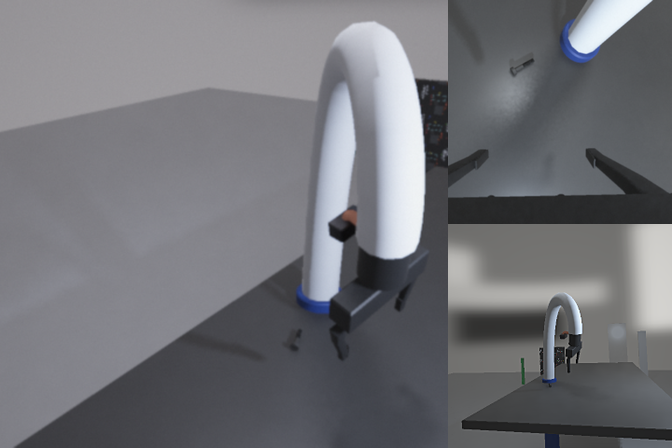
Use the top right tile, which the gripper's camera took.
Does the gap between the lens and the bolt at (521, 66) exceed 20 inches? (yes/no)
No.
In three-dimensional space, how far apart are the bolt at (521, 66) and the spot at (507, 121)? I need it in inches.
4.0
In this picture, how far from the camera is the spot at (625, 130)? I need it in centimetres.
33.7
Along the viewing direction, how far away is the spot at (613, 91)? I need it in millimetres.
337
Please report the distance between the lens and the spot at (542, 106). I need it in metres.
0.269
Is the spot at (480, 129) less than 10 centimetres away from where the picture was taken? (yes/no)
No.
